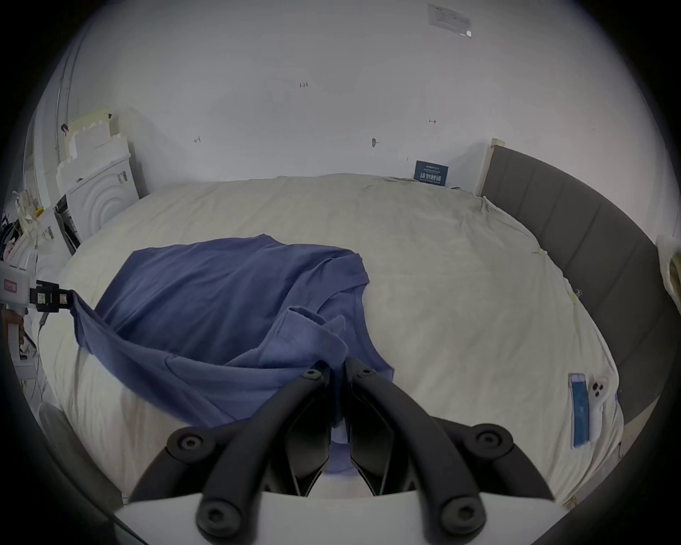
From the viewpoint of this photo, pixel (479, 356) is 241 millimetres away.
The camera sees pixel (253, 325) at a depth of 270 millimetres.
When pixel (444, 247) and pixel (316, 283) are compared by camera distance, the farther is pixel (444, 247).
